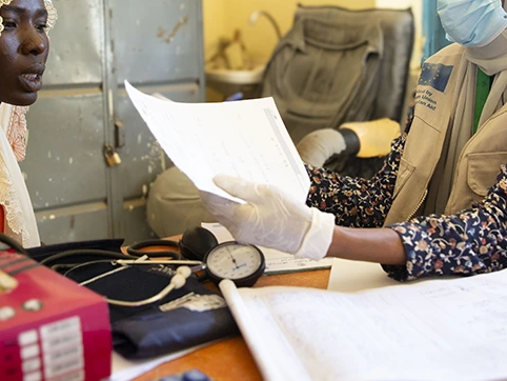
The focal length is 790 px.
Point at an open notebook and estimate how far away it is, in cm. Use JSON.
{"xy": [420, 337], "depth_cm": 70.0}
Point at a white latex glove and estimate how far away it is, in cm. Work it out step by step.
Pixel: (270, 218)
Endpoints: (200, 192), (329, 241)
Apparent span = sqrt((329 - 200)^2 + (241 - 192)^2) = 138 px
Real span ≈ 14.7 cm
Distance = focal length * real span / apparent span = 790 * 14.7 / 138 = 84.2 cm
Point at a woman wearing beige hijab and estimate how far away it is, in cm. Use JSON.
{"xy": [498, 132], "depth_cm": 102.8}
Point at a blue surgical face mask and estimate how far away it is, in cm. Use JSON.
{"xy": [475, 3], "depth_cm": 111.4}
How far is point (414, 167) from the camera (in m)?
1.168
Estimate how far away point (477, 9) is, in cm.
111.1
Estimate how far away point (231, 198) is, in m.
0.850
